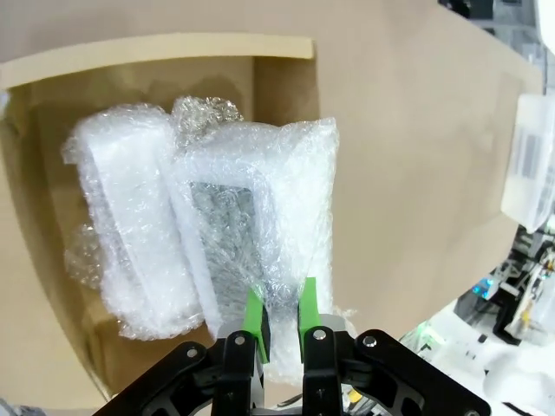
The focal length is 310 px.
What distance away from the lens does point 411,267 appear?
0.490 metres

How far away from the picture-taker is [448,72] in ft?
1.236

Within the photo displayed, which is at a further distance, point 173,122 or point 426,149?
point 426,149

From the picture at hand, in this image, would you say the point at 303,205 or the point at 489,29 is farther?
the point at 489,29

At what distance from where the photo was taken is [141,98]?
211 millimetres

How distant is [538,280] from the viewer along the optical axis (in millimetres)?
1872

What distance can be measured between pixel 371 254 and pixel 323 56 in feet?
0.866

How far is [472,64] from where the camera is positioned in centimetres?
40.2

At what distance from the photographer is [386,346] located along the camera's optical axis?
9.6 cm

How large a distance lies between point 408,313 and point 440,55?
0.457 m

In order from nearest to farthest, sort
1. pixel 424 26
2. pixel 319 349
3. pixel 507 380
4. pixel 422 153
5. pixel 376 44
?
pixel 319 349
pixel 376 44
pixel 424 26
pixel 422 153
pixel 507 380

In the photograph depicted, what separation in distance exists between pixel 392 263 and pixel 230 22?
391mm

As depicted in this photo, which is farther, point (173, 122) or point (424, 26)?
point (424, 26)

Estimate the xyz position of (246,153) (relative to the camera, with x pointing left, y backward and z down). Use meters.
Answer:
(0.014, -0.128, -0.025)

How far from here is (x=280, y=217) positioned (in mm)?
127

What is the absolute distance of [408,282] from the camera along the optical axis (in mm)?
506

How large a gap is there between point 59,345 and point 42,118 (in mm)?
158

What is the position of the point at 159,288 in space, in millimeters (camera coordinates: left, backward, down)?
(73, -176, 45)

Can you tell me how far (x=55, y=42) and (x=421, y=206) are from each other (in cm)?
48.2

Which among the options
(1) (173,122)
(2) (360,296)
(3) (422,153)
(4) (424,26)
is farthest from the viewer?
(2) (360,296)

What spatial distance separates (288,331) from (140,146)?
11.9cm

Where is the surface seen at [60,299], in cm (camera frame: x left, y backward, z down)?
(14.8, -17.0, 5.8)

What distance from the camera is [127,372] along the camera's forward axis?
210 mm
